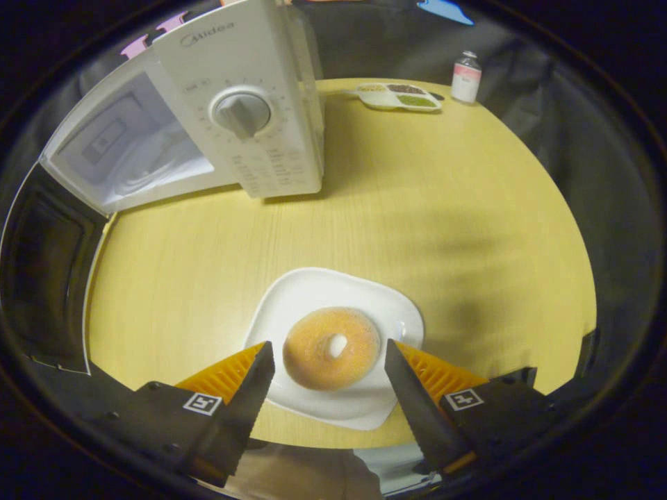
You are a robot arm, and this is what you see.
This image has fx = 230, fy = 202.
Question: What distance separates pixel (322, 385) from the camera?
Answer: Roughly 13.1 cm.

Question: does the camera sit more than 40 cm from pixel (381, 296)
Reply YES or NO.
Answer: NO.

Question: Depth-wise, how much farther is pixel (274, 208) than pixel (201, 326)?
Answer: Roughly 4.9 cm.

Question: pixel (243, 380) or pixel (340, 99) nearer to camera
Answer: Pixel (243, 380).

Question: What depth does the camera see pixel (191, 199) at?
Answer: Roughly 26.5 cm.

